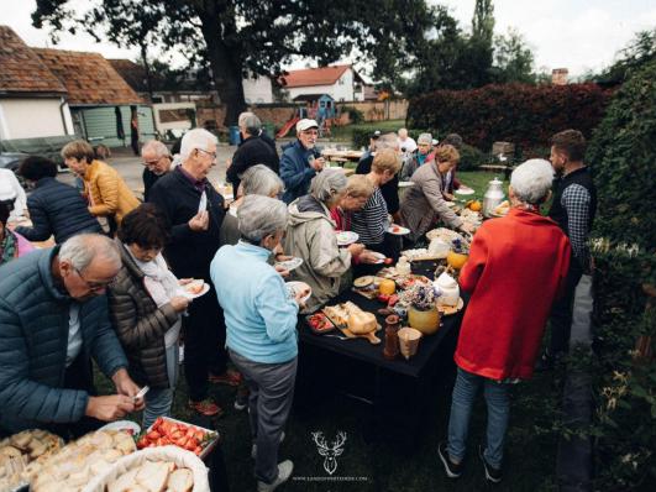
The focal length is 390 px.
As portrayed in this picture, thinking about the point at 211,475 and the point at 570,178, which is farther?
the point at 570,178

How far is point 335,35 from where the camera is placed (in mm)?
19700

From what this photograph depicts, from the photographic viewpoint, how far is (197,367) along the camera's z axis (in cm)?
340

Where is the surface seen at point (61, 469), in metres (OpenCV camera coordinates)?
(-1.14, 0.95, 1.66)

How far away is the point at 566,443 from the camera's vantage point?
288cm

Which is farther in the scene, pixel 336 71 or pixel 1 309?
pixel 336 71

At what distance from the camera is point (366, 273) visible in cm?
386

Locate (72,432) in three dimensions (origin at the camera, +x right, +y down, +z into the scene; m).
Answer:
(-1.57, 1.14, 2.39)

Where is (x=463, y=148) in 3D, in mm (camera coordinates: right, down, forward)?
(4902, -3498, 13944)

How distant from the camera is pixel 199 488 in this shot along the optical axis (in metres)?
1.57

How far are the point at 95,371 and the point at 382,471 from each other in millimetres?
3137

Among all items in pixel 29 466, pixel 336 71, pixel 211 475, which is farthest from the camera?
pixel 336 71

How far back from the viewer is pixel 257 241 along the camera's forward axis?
2.23 meters

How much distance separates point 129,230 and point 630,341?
296 centimetres

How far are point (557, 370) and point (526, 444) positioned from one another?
0.95 meters

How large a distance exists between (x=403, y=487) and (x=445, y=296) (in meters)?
1.43

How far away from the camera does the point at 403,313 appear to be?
2958mm

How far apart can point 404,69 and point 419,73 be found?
3293 mm

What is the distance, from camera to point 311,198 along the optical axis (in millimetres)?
3171

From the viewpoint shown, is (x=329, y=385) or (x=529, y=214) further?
(x=329, y=385)

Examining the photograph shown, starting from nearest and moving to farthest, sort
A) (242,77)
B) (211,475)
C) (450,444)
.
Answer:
(211,475), (450,444), (242,77)

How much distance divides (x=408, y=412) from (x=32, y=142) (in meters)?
17.9

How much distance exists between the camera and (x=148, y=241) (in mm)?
2263
